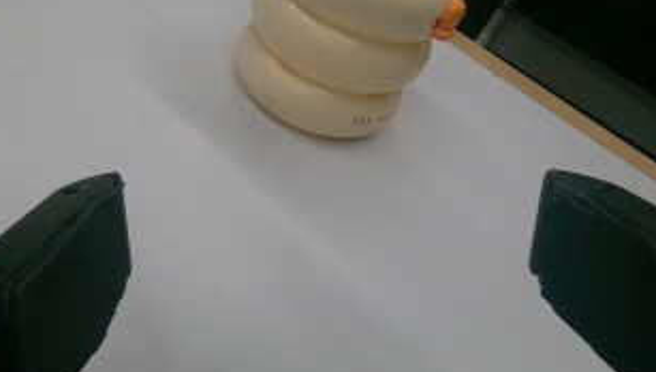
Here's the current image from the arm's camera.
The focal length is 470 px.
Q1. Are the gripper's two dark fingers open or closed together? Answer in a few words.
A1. Open, spread apart

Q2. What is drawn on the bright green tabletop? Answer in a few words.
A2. The surface is white, not green.

Q3. Can you tell how far pixel (541, 336) is from the camera, in inches? A rough figure will do. Say it as you would aloud.
A3. nine inches

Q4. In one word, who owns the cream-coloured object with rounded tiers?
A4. Unknown

Q5. Can you measure pixel (541, 336) to the point at (347, 24), in inches? A rough figure will do. Say it as you would aloud.
A5. seven inches

